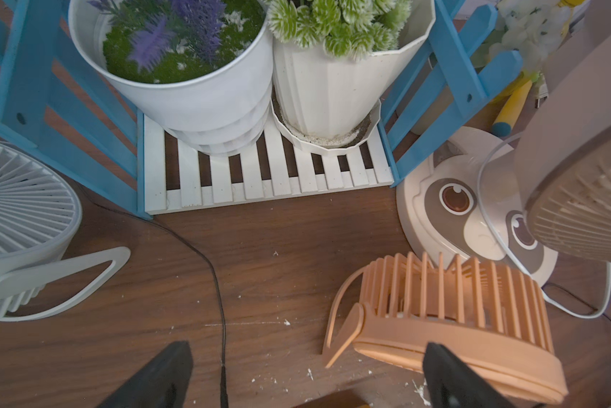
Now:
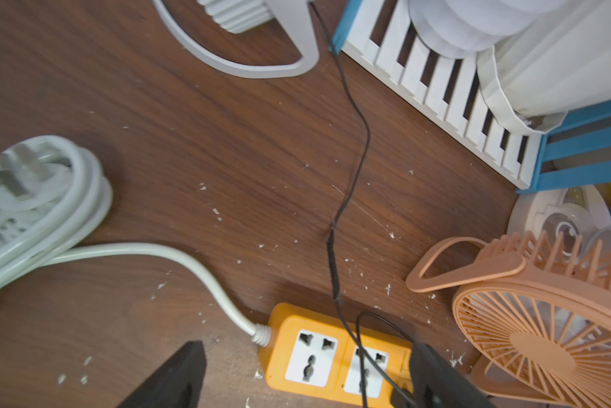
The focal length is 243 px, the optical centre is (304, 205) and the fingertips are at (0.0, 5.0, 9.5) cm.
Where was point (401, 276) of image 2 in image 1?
[318, 352]
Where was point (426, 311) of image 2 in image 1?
[361, 364]
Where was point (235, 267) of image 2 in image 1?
out of view
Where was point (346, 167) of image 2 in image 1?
[210, 299]
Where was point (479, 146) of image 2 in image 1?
[321, 188]
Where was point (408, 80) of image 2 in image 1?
[219, 193]
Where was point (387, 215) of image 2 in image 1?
[272, 308]
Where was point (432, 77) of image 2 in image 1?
[242, 171]
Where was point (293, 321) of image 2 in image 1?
out of view
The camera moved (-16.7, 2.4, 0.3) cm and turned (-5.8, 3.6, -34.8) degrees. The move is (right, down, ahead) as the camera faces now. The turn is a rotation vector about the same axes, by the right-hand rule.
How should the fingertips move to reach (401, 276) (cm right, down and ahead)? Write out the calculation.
Match in image 1: (318, 352)
Lens distortion: small
With the camera's turn undone = (318, 352) rotated by (5.8, -3.6, 34.8) degrees = (228, 301)
Shift in x = 228 - 401 = -173 px
Pixels from centre = 228 - 304 = -76 px
Depth = (focal length * move right - pixels from centre * move ahead) / shift = (243 * (-16.7) - (-76) * 0.3) / (-173) = (-4058.1 - (-22.8)) / (-173) = -4035.3 / (-173) = 23.3 cm
Right of the camera ~ 9.3 cm
Down from the camera ~ 6.4 cm
From the fingertips = (right, down, depth) - fingertips = (9.3, 6.4, 23.3) - (0.0, 5.0, 9.5) = (9.3, 1.4, 13.8) cm
Between the fingers? no
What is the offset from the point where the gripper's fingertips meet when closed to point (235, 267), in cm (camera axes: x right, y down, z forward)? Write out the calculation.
Match in image 1: out of view, so can't triangulate
Depth by eye ~ 19.4 cm
Right of the camera ~ -5.5 cm
Down from the camera ~ 4.6 cm
From the fingertips = (right, down, depth) - fingertips = (-5.5, 4.6, 19.4) - (0.0, 5.0, 9.5) = (-5.5, -0.4, 9.9) cm
Between the fingers? no
